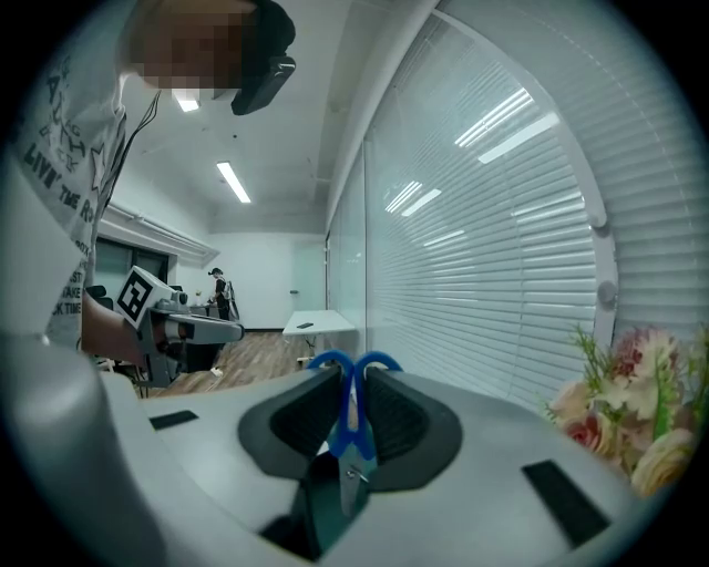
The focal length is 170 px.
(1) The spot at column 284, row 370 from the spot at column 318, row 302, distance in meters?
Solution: About 2.21 m
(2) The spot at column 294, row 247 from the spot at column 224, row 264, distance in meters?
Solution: About 1.89 m
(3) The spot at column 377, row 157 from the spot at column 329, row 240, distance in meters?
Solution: About 2.63 m
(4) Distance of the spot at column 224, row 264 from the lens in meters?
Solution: About 3.59 m
